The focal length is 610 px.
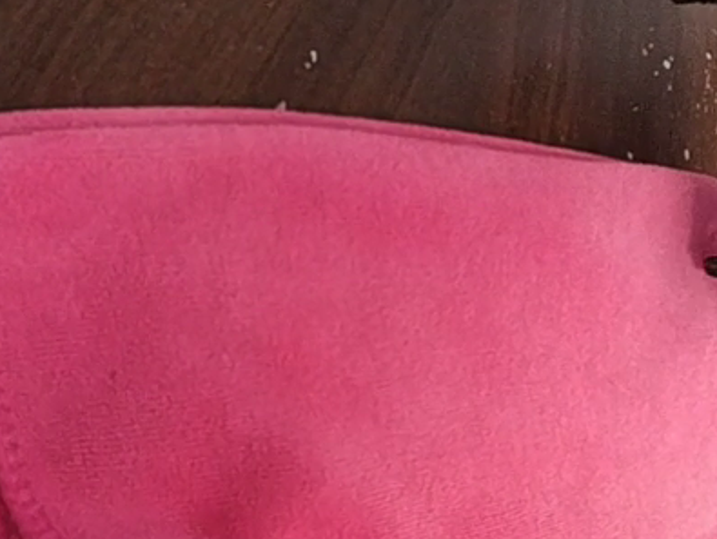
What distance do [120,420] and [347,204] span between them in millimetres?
70

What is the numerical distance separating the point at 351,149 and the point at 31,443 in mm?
96

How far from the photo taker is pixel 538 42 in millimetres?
196

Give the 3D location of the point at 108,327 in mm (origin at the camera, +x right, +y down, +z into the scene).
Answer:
(-50, 11, 114)

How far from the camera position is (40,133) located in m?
0.111

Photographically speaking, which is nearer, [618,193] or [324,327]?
[324,327]

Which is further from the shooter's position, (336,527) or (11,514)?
(336,527)

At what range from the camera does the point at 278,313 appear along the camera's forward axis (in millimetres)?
132

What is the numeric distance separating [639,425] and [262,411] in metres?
0.122

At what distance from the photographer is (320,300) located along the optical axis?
0.136 metres

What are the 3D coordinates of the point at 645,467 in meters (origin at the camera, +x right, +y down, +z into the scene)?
(0.094, 0.061, 0.175)

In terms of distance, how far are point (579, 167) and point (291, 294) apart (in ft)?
0.325

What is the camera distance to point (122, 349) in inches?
4.53

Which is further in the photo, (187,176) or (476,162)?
(476,162)

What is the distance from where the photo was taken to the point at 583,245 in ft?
0.562

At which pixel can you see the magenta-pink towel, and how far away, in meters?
(338, 385), 0.135 meters

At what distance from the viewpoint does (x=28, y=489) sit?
0.098 meters

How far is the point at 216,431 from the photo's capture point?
0.398 feet
